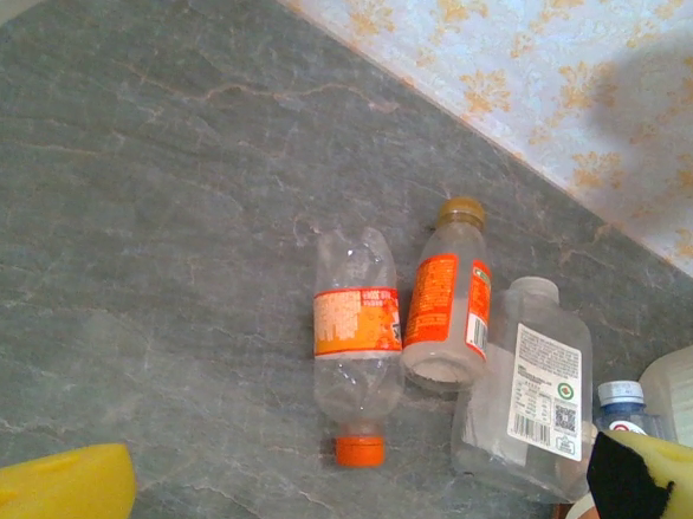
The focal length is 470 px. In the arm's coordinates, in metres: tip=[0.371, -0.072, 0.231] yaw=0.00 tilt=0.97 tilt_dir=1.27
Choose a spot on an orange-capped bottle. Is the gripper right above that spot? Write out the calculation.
Orange-capped bottle: pixel (357, 341)
Going straight down, the gripper lands at: (218, 491)
Gap right in the picture ≈ 0.068 m
Gap up in the picture ≈ 0.087 m
Picture right, in the arm's axes = (cos(yaw), sin(yaw)) = (cos(0.00), sin(0.00)) = (1.000, 0.000)
Picture up, in the arm's axes = (-sin(yaw), cos(yaw)) = (0.000, 1.000)
Move = gap right × picture right + gap up × picture up = 0.068 × (1.000, 0.000) + 0.087 × (0.000, 1.000) = (0.068, 0.087) m
Target = tip + move = (0.371, -0.072) + (0.068, 0.087) = (0.439, 0.015) m
Distance to move = √(0.068² + 0.087²) = 0.110 m
Lined up (within 0.02 m)? 0.110 ≥ 0.02, so no
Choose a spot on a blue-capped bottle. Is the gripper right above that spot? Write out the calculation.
Blue-capped bottle: pixel (620, 406)
Going straight down, the gripper lands at: (218, 491)
Gap right in the picture ≈ 0.296 m
Gap up in the picture ≈ 0.064 m
Picture right, in the arm's axes = (cos(yaw), sin(yaw)) = (cos(0.00), sin(0.00)) = (1.000, 0.000)
Picture up, in the arm's axes = (-sin(yaw), cos(yaw)) = (0.000, 1.000)
Move = gap right × picture right + gap up × picture up = 0.296 × (1.000, 0.000) + 0.064 × (0.000, 1.000) = (0.296, 0.064) m
Target = tip + move = (0.371, -0.072) + (0.296, 0.064) = (0.667, -0.008) m
Distance to move = √(0.296² + 0.064²) = 0.303 m
Lined up (within 0.02 m)? 0.303 ≥ 0.02, so no
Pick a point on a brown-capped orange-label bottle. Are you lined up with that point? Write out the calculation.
Brown-capped orange-label bottle: pixel (448, 299)
Going straight down, the gripper lands at: (218, 491)
Gap right in the picture ≈ 0.132 m
Gap up in the picture ≈ 0.122 m
Picture right, in the arm's axes = (cos(yaw), sin(yaw)) = (cos(0.00), sin(0.00)) = (1.000, 0.000)
Picture up, in the arm's axes = (-sin(yaw), cos(yaw)) = (0.000, 1.000)
Move = gap right × picture right + gap up × picture up = 0.132 × (1.000, 0.000) + 0.122 × (0.000, 1.000) = (0.132, 0.122) m
Target = tip + move = (0.371, -0.072) + (0.132, 0.122) = (0.503, 0.050) m
Distance to move = √(0.132² + 0.122²) = 0.180 m
Lined up (within 0.02 m)? 0.180 ≥ 0.02, so no
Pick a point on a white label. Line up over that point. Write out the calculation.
White label: pixel (528, 391)
Going straight down, the gripper lands at: (218, 491)
Gap right in the picture ≈ 0.194 m
Gap up in the picture ≈ 0.065 m
Picture right, in the arm's axes = (cos(yaw), sin(yaw)) = (cos(0.00), sin(0.00)) = (1.000, 0.000)
Picture up, in the arm's axes = (-sin(yaw), cos(yaw)) = (0.000, 1.000)
Move = gap right × picture right + gap up × picture up = 0.194 × (1.000, 0.000) + 0.065 × (0.000, 1.000) = (0.194, 0.065) m
Target = tip + move = (0.371, -0.072) + (0.194, 0.065) = (0.565, -0.007) m
Distance to move = √(0.194² + 0.065²) = 0.205 m
Lined up already (within 0.02 m)? 0.205 ≥ 0.02, so no
